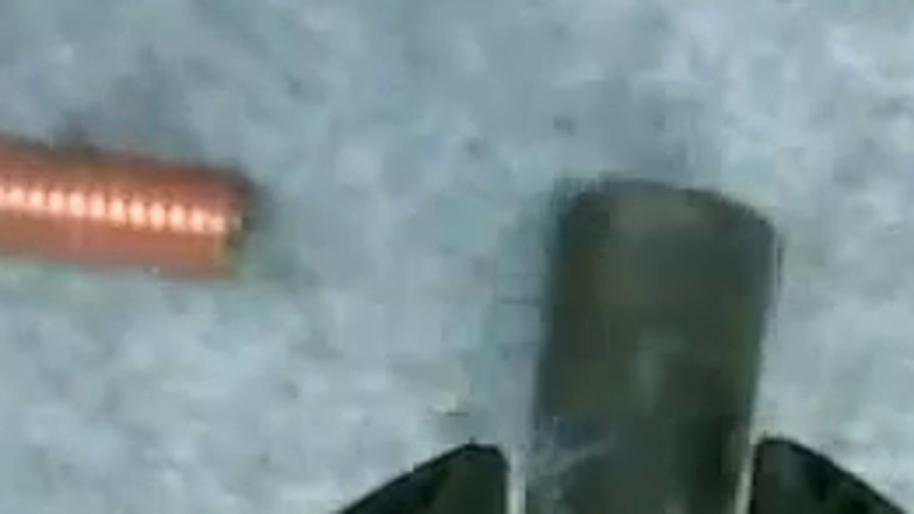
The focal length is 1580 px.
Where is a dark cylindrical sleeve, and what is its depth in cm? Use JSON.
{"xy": [649, 403], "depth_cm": 12.2}
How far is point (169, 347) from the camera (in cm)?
13.8
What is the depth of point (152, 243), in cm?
12.5
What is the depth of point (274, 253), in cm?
13.3
